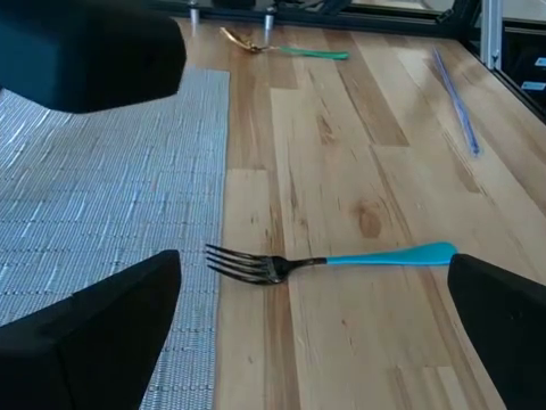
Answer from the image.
**Question:** For this image, determine the depth of the fork near <320, 261>.
**Answer:** ~24.3 cm

**Question:** From where the camera stands, is pixel <141, 170> or pixel <390, 64> closer?
**Answer:** pixel <141, 170>

**Question:** Depth check: which is nearer the camera, pixel <283, 239> or pixel <274, 312>?
**Answer:** pixel <274, 312>

**Question:** How far back from the lens is pixel <320, 107>?
**Answer:** ~39.5 cm

**Question:** Report the depth value at pixel <155, 139>.
**Answer:** ~32.8 cm

**Question:** What distance is pixel <505, 175> from the camera at?
**Answer:** ~33.7 cm

**Question:** What distance separates the fork near <320, 261> from pixel <274, 312>?
**Answer:** ~4.7 cm

**Question:** Using depth, how far is pixel <505, 175> from pixel <141, 170>?
**Answer:** ~32.7 cm

